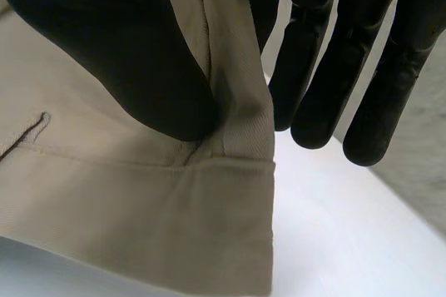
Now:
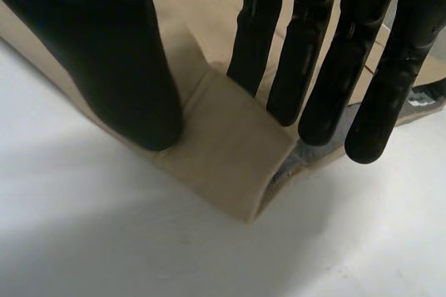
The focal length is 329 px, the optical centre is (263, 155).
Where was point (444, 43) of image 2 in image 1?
[387, 160]
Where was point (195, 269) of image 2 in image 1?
out of view
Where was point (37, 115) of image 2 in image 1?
out of view
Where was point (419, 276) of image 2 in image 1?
out of view
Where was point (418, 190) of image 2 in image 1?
out of view
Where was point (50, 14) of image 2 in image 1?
on the gripper
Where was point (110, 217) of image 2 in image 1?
out of view
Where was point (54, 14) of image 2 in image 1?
on the gripper
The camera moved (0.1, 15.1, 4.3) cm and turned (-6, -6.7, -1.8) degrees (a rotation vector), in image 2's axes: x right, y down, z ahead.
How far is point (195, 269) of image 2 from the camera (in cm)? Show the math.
Match in image 1: out of view, so can't triangulate
Depth ≈ 10.0 cm
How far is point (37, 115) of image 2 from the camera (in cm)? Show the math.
Match in image 1: out of view, so can't triangulate
Depth ≈ 11.1 cm
